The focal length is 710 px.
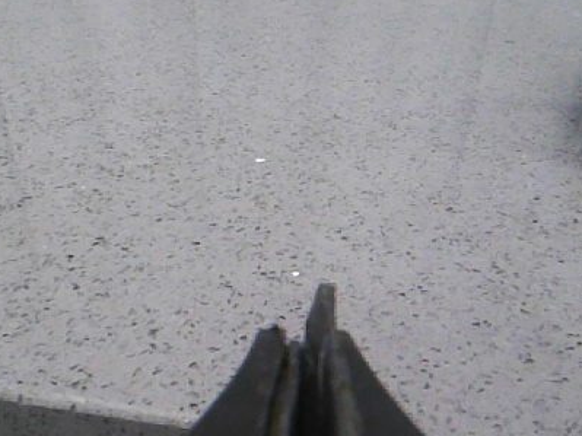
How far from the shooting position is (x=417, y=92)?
0.402 metres

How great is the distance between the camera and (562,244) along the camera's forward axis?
27.0 centimetres

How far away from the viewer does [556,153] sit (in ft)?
1.116

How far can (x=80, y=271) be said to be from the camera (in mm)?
240

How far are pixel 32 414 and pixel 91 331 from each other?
3.0cm

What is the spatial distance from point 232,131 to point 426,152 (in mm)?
93

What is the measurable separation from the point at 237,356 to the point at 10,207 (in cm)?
11.9

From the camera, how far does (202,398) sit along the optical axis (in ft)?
0.635

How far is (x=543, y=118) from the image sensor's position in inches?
14.86

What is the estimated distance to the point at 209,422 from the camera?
0.286ft

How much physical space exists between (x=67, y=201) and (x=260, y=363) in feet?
0.631

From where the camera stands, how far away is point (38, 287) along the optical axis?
0.233 metres

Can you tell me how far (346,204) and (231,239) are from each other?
53 millimetres

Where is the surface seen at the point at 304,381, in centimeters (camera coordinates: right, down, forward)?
(0.2, 2.7, 11.6)

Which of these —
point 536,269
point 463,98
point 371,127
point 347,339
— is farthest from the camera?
point 463,98

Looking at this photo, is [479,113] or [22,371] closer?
[22,371]

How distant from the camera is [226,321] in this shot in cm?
22.2

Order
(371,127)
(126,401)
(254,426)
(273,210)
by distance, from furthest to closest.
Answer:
(371,127) > (273,210) > (126,401) > (254,426)

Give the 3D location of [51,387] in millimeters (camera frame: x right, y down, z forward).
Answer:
(-64, 45, 195)

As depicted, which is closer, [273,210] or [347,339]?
[347,339]

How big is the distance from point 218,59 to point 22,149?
153 millimetres

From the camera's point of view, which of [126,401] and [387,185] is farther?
[387,185]

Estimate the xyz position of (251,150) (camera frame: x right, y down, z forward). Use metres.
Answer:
(-0.018, -0.031, 0.327)
